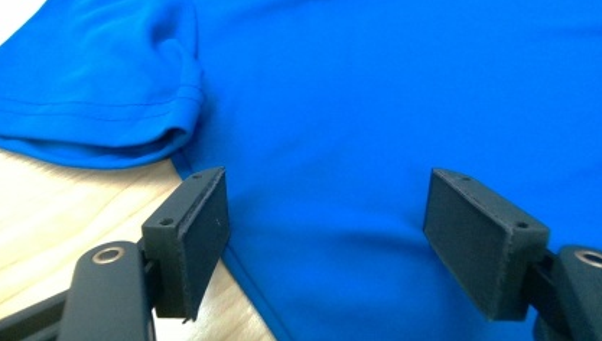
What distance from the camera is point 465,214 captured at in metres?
0.074

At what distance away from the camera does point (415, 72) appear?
139mm

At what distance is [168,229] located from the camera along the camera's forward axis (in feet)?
0.207

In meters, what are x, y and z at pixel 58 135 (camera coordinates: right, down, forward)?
(-0.096, -0.014, 0.123)

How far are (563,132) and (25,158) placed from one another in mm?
212

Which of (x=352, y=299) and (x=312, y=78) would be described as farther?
(x=312, y=78)

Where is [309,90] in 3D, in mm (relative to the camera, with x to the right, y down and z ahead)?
(4, -34, 131)

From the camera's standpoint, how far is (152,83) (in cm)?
13.3

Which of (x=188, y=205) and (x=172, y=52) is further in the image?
(x=172, y=52)

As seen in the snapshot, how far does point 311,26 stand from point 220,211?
112mm

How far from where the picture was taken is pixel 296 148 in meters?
0.113

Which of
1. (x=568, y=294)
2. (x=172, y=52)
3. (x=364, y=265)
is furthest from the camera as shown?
(x=172, y=52)

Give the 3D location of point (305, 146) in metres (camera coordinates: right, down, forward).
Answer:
(0.002, -0.009, 0.113)

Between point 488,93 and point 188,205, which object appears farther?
point 488,93

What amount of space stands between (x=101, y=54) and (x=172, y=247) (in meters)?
0.121

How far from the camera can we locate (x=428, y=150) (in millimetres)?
114

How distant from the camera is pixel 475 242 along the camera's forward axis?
71 mm

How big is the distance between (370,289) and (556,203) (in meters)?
0.067

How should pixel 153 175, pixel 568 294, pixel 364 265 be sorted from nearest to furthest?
pixel 568 294, pixel 364 265, pixel 153 175

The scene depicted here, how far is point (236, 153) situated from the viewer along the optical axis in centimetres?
11.4

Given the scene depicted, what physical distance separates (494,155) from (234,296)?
4.03 inches

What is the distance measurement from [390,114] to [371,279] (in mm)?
64

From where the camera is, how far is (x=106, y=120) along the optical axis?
12.6 cm
